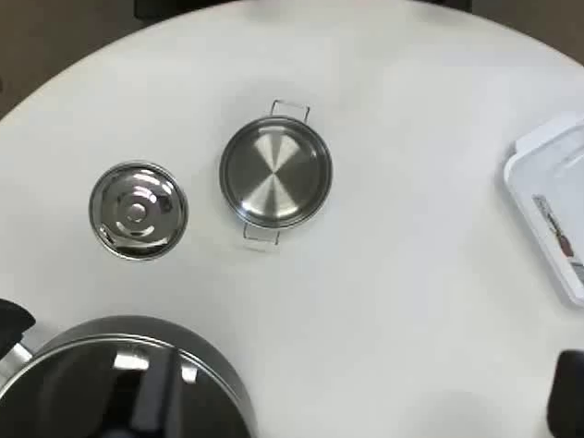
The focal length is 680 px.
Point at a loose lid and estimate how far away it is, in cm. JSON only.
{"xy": [138, 211], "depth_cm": 65.2}
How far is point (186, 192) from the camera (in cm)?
65.6
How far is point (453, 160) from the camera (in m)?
0.643
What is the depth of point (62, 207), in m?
0.660
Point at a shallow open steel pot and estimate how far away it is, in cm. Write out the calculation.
Location: (276, 175)
Edge pixels: (230, 205), (321, 137)
Apparent size = √((321 - 230)² + (205 - 137)²) = 114 px
Physical size ≈ 10.4 cm
Depth = focal length × physical size / apparent size = 680 × 10.4 / 114 = 62.0 cm
